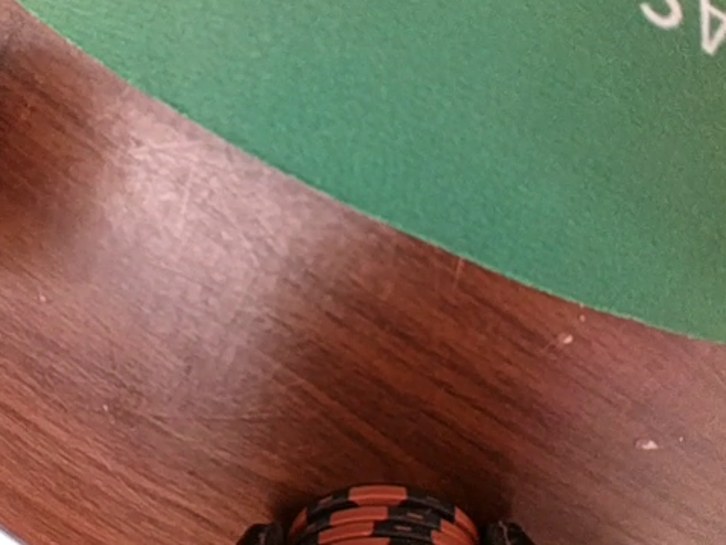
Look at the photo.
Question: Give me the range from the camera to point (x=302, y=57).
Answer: I'd estimate 6.5 centimetres.

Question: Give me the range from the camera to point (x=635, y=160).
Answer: I'd estimate 6.6 centimetres.

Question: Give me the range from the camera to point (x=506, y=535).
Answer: I'd estimate 8.2 centimetres.

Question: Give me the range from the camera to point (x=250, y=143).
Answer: I'd estimate 7.0 centimetres.

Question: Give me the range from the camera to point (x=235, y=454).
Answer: I'd estimate 9.0 centimetres.

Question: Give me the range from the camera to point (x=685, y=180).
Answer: I'd estimate 6.6 centimetres.

